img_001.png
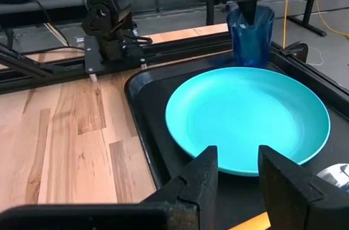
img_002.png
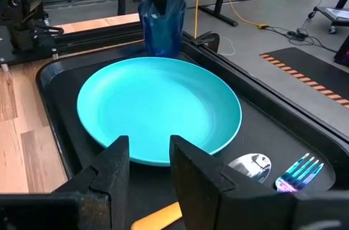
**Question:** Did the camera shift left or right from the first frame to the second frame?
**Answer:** right

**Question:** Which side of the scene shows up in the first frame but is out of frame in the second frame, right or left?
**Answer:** left

